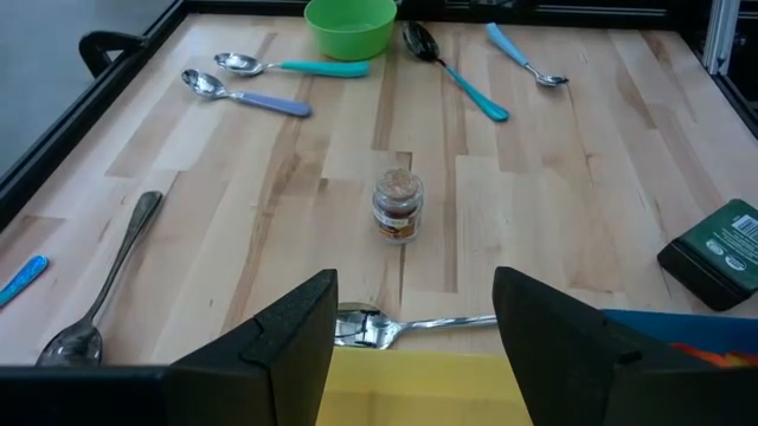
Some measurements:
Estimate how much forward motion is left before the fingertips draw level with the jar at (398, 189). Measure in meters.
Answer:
Close to 0.18 m.
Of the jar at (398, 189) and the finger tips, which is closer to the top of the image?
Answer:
The jar at (398, 189) is closer to the top edge than the finger tips.
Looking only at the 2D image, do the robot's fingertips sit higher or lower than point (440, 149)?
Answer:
In the 2D image, the robot's fingertips appear lower than point (440, 149).
